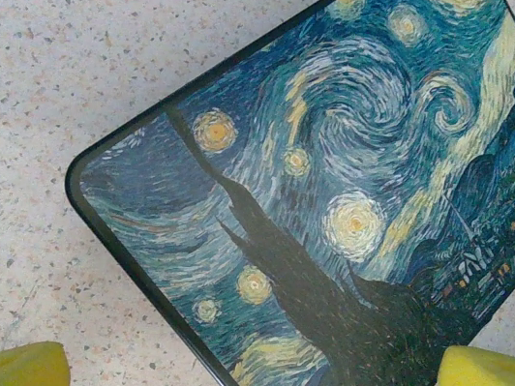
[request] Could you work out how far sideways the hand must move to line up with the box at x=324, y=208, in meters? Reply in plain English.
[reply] Measured sideways from the fingers, the position of the box at x=324, y=208 is 0.031 meters to the right.
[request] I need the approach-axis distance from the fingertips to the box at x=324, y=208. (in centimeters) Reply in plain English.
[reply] Along where the gripper points, the separation between its tips and the box at x=324, y=208 is 8.3 centimeters.
